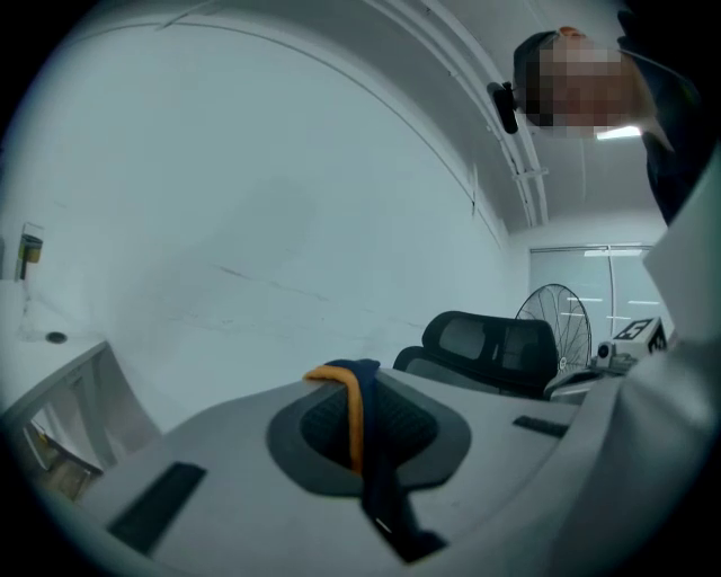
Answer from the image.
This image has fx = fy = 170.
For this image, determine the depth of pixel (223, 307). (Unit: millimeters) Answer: 385 mm
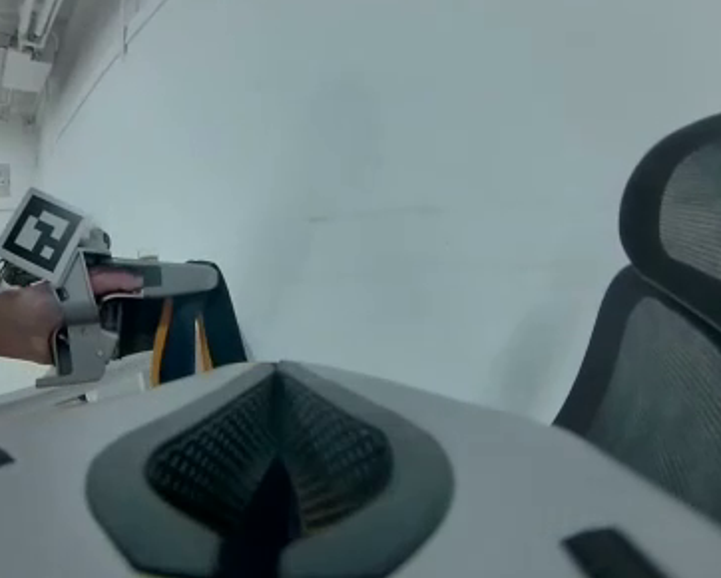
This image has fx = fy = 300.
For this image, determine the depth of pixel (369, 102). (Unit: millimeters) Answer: 574 mm
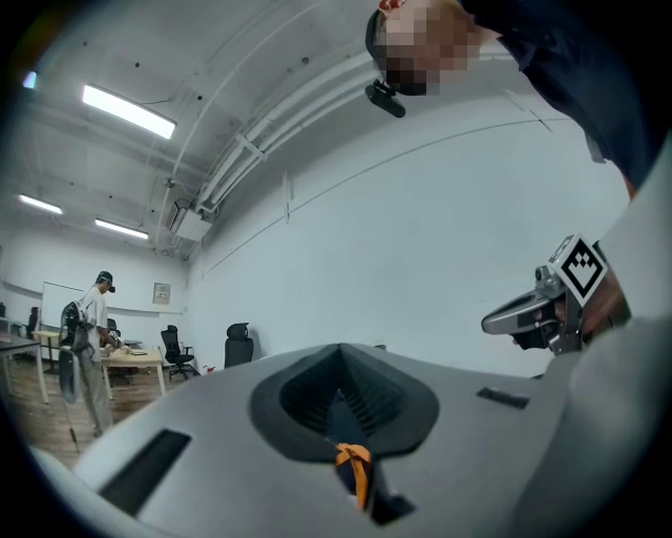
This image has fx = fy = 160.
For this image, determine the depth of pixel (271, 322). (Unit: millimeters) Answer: 1336 mm
